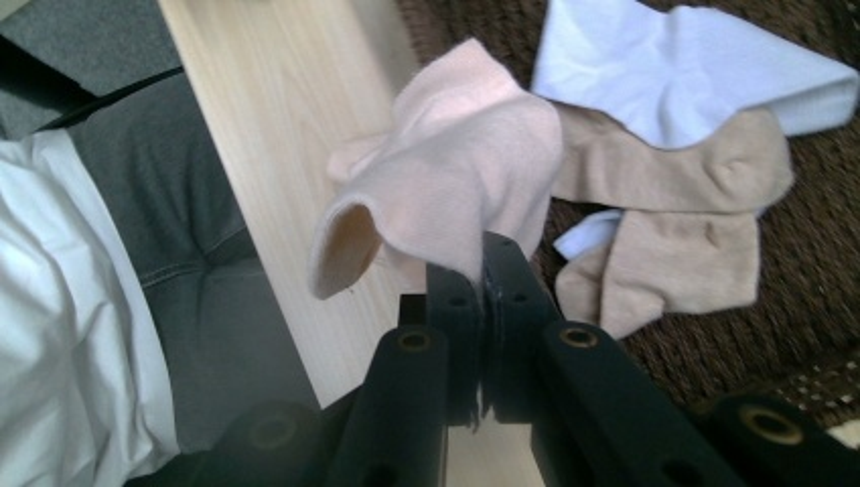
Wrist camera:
How wide must the gripper open to fit around the beige sock located at 678,264?
=> 2.5 inches
Kindly provide the distance between the cloth located at 670,70 and the beige sock located at 678,264.
=> 4.7 inches
please estimate depth for the cloth located at 670,70
=> 10.6 inches
